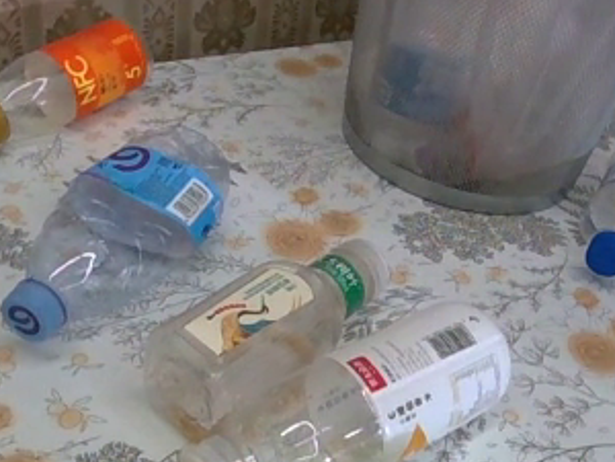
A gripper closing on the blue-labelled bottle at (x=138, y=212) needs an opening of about 78 mm.
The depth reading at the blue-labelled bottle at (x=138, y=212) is 496 mm.
